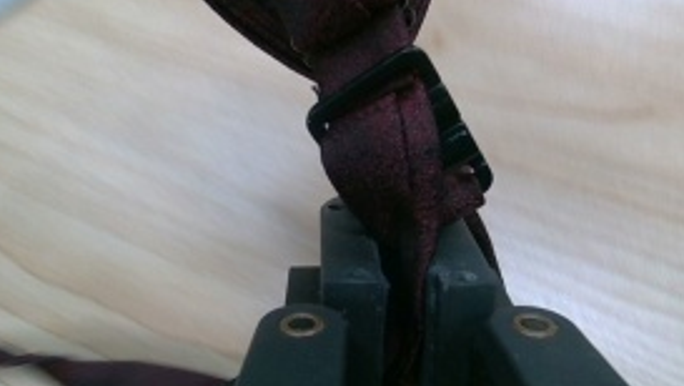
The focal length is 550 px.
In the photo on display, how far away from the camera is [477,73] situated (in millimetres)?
173

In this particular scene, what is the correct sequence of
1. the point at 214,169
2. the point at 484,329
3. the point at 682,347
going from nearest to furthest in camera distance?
the point at 484,329, the point at 682,347, the point at 214,169

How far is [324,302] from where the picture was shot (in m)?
0.077

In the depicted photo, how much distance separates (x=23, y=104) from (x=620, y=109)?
0.191 metres

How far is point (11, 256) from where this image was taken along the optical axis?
0.534ft

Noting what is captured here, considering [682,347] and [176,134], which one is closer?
[682,347]

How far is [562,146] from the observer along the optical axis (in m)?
0.163

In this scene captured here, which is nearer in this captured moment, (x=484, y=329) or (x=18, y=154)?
(x=484, y=329)

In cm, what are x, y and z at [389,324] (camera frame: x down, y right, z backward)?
(2.1, 0.8, -8.7)

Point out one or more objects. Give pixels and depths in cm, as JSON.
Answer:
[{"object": "small black buckle", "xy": [402, 99], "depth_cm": 8.3}]

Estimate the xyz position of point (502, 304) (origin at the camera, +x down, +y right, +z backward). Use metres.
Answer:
(0.016, 0.023, -0.078)

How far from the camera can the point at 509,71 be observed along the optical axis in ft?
0.567

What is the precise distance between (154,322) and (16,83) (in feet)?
0.321

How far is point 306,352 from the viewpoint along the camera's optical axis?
0.066m

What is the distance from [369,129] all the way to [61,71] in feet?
0.479

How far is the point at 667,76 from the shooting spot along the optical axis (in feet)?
0.553

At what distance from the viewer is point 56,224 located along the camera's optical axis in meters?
0.166
